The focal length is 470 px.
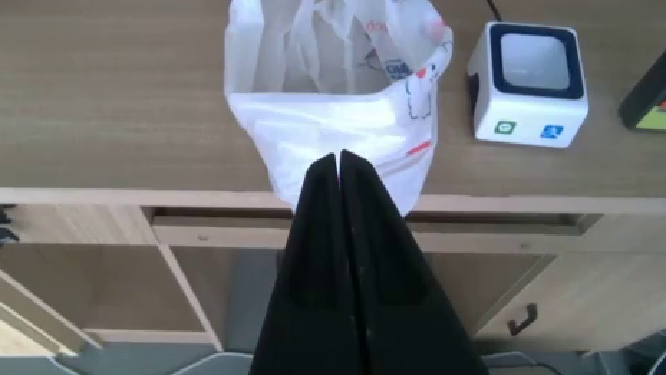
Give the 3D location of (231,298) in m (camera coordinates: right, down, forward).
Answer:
(-0.248, 0.269, 1.129)

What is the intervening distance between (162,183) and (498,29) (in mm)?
375

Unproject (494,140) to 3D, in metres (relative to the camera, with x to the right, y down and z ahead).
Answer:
(0.164, -0.049, 0.500)

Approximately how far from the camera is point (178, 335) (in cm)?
97.6

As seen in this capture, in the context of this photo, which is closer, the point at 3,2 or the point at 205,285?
the point at 3,2

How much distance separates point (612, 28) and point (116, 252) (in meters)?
1.004

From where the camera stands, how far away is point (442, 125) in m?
0.509

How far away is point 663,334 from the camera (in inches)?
45.88

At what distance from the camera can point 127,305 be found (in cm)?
97.2

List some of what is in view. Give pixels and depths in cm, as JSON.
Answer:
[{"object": "white barcode scanner", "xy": [526, 81], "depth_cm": 47.2}, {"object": "white shopping bag", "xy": [335, 68], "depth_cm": 54.4}]

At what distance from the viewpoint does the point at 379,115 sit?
0.382 meters

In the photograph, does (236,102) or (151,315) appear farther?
(151,315)

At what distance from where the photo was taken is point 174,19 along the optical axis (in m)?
0.581

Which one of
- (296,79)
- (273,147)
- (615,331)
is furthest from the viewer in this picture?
(615,331)

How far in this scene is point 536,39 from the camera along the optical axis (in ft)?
1.632

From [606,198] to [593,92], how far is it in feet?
0.474

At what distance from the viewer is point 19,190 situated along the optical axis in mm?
431

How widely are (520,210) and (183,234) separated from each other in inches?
14.59
